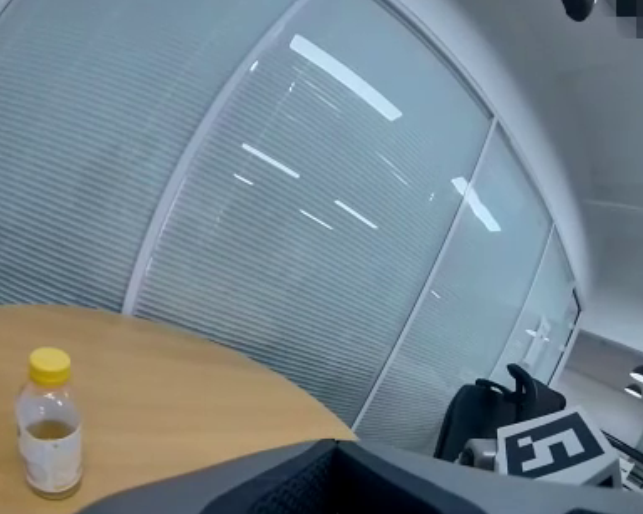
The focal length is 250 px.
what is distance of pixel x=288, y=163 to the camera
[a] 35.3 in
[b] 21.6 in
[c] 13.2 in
a
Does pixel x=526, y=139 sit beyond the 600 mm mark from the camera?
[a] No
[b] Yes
b
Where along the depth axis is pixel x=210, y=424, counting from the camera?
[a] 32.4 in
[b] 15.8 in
b
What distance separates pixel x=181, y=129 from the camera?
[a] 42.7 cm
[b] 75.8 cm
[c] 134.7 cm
b
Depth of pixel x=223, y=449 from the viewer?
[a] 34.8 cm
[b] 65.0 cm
a
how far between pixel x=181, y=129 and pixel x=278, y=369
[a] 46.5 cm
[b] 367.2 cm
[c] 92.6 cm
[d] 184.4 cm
c
